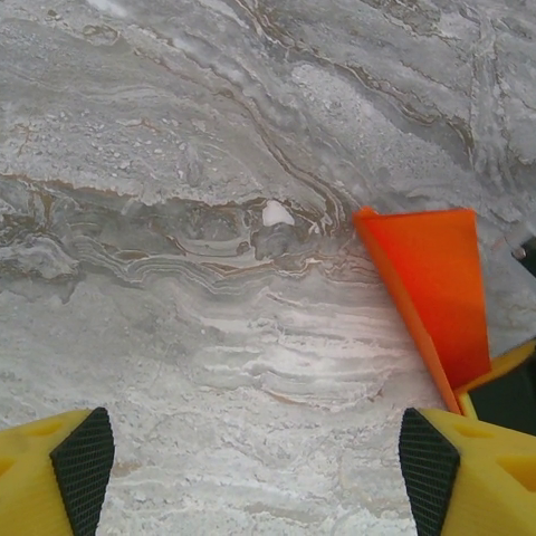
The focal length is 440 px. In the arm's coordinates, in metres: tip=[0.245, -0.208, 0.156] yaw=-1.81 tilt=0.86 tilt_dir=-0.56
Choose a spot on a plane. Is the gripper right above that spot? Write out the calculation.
Plane: at (434, 290)
Spot straight below the gripper: (158, 432)
Gap right in the picture ≈ 0.151 m
Gap up in the picture ≈ 0.079 m
Picture right, in the arm's axes = (cos(yaw), sin(yaw)) = (cos(-1.81), sin(-1.81)) = (-0.237, -0.972)
Picture up, in the arm's axes = (-sin(yaw), cos(yaw)) = (0.972, -0.237)
Move = gap right × picture right + gap up × picture up = 0.151 × (-0.237, -0.972) + 0.079 × (0.972, -0.237) = (0.041, -0.165) m
Goal = tip + move = (0.245, -0.208) + (0.041, -0.165) = (0.286, -0.373) m
Distance to move = √(0.041² + (-0.165)²) = 0.170 m
Lined up (within 0.02 m)? 0.170 ≥ 0.02, so no
